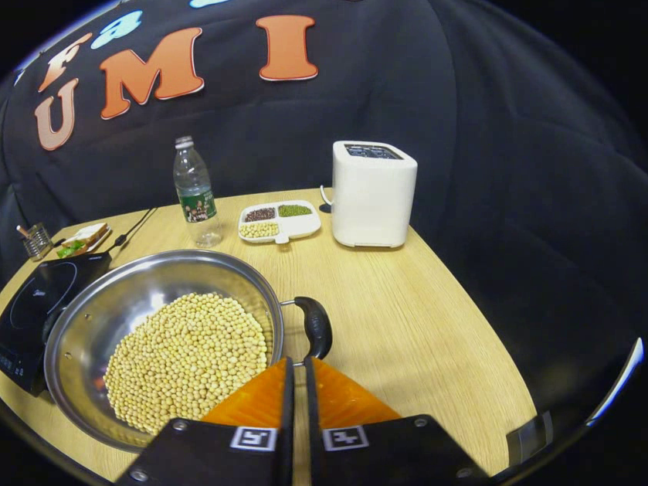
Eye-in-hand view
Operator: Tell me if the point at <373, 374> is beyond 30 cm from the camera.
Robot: No
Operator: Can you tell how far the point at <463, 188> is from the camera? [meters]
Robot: Approximately 0.714 m.
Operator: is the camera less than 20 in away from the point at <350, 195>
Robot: Yes
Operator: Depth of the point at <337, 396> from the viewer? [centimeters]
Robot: Maybe 9.1 cm.
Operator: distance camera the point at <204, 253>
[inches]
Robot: It's about 10.8 in away.
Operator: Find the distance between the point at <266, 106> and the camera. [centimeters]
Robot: 57.9 cm, roughly.
